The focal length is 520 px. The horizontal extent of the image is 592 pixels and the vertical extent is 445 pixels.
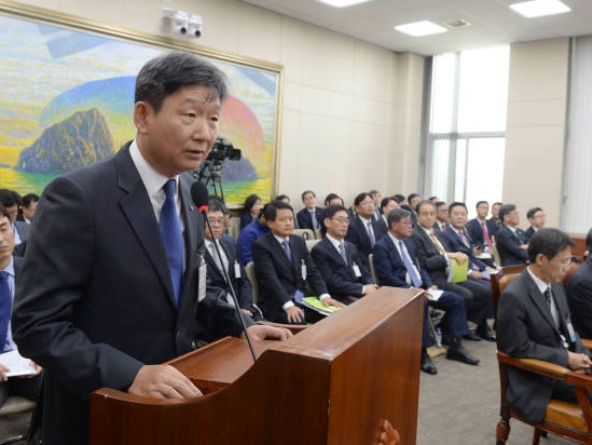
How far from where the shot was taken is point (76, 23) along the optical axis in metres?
6.14

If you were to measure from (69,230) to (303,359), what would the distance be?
552 millimetres

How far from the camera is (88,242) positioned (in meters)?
1.03

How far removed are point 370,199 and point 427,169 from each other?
426 cm

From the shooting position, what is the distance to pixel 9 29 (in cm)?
567

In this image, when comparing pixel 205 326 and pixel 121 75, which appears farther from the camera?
pixel 121 75

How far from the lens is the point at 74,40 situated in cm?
619

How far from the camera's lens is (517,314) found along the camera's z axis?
8.59 feet

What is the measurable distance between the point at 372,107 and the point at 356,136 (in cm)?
72

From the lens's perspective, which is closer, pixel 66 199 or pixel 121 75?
pixel 66 199

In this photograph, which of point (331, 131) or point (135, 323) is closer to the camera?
point (135, 323)

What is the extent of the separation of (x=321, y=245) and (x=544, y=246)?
2250 mm

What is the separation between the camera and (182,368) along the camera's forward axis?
109 cm

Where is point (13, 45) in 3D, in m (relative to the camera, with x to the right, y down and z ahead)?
(-3.02, -1.89, 5.71)

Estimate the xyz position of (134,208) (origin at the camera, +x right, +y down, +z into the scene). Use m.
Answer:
(-0.33, -0.03, 1.09)

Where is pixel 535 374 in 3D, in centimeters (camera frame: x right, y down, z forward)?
(121, 77, 259)

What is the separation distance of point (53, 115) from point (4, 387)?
14.5 feet

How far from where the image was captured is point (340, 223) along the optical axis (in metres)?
4.72

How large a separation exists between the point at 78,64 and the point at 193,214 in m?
5.76

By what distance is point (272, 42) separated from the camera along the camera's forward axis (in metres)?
8.29

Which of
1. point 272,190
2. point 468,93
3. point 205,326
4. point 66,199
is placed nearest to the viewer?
point 66,199

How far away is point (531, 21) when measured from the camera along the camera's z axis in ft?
26.6

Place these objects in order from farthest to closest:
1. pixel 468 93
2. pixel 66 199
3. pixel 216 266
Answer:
pixel 468 93 → pixel 216 266 → pixel 66 199
